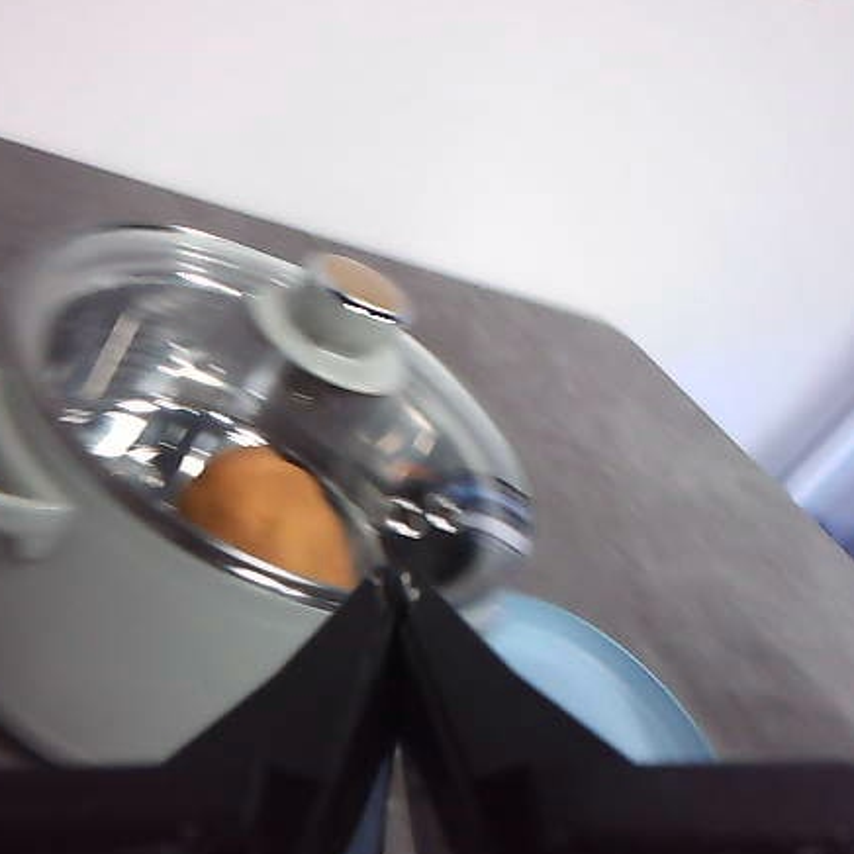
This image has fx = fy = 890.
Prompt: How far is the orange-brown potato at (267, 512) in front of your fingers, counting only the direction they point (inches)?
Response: 8.2in

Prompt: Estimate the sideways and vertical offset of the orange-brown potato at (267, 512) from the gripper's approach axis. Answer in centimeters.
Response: left by 5.1cm, down by 9.1cm

